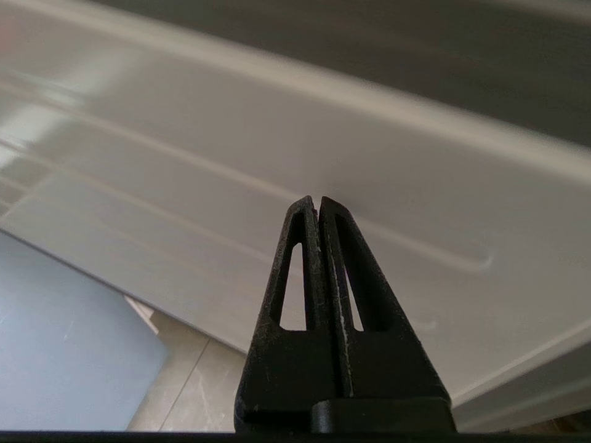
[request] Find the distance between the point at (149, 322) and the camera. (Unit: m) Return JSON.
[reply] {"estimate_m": 1.004}
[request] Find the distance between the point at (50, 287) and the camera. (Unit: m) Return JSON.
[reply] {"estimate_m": 0.623}
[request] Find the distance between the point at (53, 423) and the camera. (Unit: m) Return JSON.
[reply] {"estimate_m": 0.732}
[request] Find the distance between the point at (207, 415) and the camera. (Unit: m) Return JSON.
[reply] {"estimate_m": 1.118}
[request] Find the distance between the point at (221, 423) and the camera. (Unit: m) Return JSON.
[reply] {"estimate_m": 1.099}
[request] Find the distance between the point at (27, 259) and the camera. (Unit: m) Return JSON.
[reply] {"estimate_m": 0.565}
